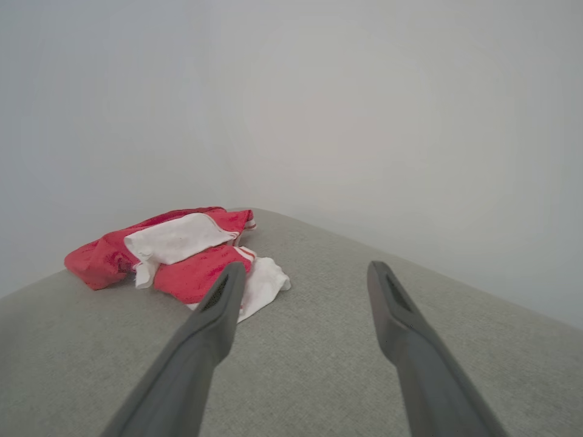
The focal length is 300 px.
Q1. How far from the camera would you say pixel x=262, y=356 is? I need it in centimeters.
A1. Approx. 26.7 centimeters

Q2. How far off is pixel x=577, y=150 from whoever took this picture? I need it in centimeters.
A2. Approx. 28.9 centimeters

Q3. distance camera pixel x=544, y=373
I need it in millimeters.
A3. Approx. 237 millimeters

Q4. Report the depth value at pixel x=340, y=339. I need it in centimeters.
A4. Approx. 27.8 centimeters

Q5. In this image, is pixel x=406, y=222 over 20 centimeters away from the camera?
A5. Yes

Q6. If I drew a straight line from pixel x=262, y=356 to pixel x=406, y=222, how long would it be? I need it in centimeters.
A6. Approx. 30.7 centimeters

